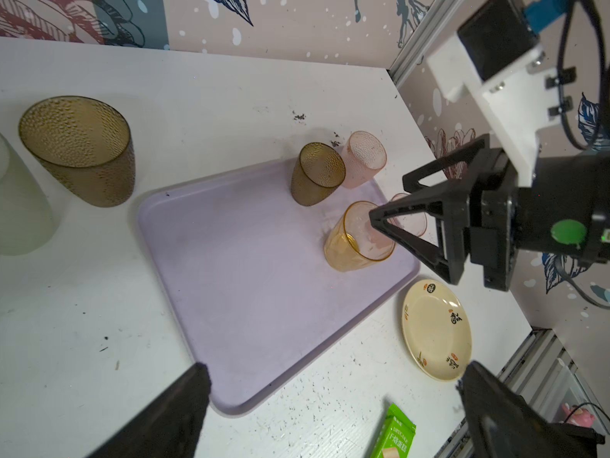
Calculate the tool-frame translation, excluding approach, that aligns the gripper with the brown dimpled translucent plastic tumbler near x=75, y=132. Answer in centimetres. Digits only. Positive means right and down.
-27.1, -4.6
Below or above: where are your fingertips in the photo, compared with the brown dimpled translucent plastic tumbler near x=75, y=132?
Below.
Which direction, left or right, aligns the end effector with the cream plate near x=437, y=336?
right
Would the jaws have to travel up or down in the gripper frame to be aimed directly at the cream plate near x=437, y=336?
down
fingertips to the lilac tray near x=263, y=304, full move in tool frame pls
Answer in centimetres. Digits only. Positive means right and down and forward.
-9.2, 15.5, 20.5
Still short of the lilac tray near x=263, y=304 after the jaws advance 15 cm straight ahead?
Yes.
